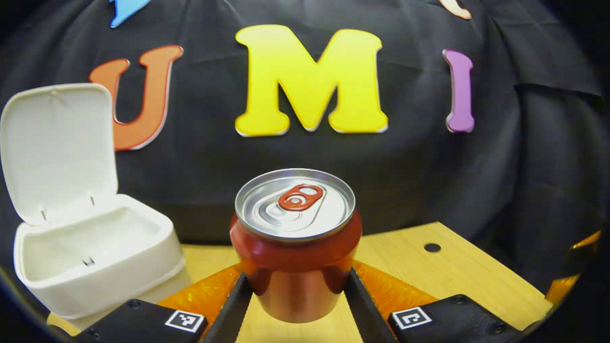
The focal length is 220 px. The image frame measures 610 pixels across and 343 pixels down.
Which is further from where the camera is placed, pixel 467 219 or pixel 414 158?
pixel 467 219

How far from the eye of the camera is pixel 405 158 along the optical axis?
1.650 ft

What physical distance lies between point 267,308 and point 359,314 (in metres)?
0.07

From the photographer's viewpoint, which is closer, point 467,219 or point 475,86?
point 475,86

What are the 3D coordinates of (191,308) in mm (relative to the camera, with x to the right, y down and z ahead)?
(-55, 75, 74)

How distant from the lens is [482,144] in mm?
546

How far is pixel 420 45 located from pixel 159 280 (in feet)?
2.37

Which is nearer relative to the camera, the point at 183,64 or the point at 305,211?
the point at 305,211

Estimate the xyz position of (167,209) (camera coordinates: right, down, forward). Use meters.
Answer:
(-0.332, 0.102, 0.445)

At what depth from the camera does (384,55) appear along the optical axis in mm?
449

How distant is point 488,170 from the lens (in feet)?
1.89

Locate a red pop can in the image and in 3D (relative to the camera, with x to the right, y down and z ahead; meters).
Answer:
(294,243), at (-0.004, 0.033, 0.083)

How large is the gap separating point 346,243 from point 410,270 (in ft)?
1.61

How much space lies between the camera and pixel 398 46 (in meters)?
0.45

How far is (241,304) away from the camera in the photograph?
0.326 feet

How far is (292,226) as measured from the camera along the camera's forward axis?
0.09 meters

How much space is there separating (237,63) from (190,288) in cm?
48.3

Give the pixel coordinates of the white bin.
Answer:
(96,257)

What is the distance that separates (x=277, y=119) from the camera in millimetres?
444
